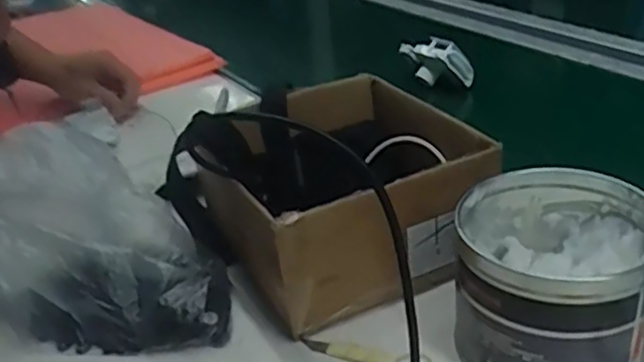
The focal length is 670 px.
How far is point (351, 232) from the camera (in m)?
0.52
